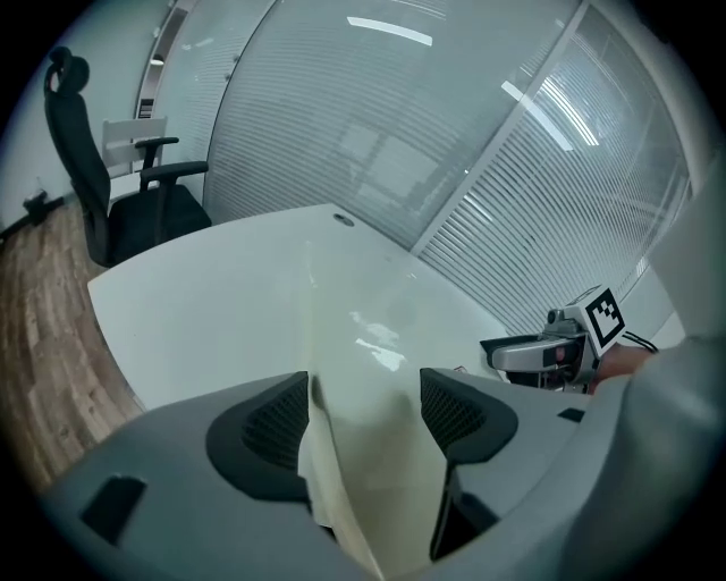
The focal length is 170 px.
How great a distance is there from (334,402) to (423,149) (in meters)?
0.613

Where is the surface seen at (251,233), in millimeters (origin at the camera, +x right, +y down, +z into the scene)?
(-178, -88, 236)

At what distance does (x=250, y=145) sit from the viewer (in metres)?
0.486

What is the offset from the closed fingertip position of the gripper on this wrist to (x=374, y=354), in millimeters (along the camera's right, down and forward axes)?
(5, 26, 88)

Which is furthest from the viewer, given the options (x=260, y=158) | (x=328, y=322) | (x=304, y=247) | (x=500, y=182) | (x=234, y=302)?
(x=260, y=158)

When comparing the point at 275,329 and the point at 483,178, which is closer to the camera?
the point at 275,329

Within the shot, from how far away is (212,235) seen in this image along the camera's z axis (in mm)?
190

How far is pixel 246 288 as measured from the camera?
0.558 feet

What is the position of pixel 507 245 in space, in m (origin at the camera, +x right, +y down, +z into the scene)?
(0.490, -0.146, 0.474)

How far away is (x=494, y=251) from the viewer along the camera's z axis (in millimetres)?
497

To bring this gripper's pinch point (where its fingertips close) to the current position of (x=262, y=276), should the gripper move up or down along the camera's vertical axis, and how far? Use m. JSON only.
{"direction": "up", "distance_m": 0.068}

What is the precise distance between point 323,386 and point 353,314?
104mm

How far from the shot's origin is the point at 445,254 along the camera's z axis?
1.813 ft

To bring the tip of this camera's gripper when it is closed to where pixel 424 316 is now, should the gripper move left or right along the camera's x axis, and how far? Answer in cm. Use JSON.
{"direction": "right", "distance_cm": 10.9}

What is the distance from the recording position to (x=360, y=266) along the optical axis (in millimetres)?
328

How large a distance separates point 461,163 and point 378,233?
333 mm

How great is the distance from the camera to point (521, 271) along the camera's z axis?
0.497 metres

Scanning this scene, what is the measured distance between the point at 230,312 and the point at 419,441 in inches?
9.07

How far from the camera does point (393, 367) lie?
0.196 m

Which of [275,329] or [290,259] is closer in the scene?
[275,329]

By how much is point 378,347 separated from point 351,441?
0.111 m

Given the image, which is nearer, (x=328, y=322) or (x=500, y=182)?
(x=328, y=322)

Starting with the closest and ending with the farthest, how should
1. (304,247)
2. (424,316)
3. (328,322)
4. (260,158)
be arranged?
(328,322) → (304,247) → (424,316) → (260,158)

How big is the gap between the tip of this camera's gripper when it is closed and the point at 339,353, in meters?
0.076

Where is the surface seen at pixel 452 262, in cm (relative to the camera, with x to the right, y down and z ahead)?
(30.9, -9.0, 55.8)

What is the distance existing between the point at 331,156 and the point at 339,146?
0.128 feet

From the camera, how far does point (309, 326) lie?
0.181m
